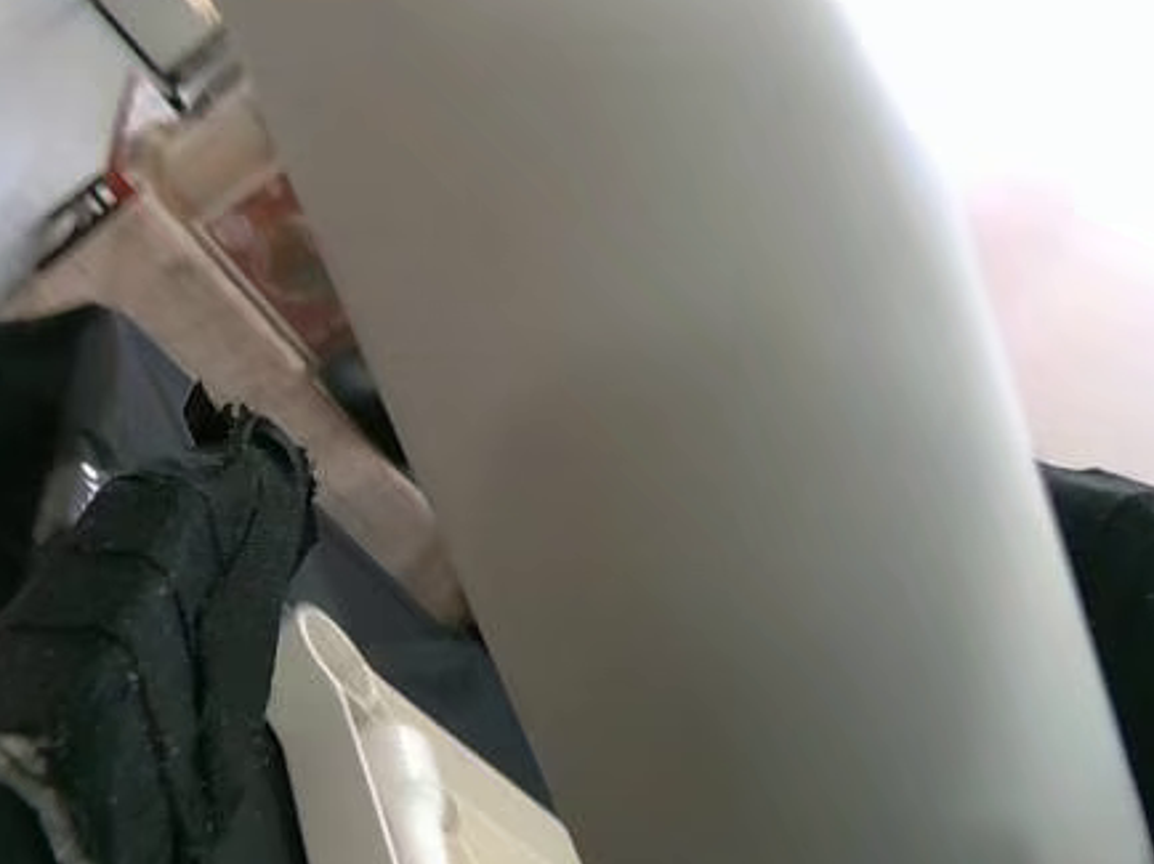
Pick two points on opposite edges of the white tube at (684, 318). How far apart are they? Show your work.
Physical size ≈ 3.9 cm
Edges: (393, 406), (961, 236)
Size in pixels = √((961 − 393)² + (406 − 236)²) = 593 px
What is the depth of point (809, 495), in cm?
6.5
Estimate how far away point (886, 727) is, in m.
0.07
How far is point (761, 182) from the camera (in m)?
0.07
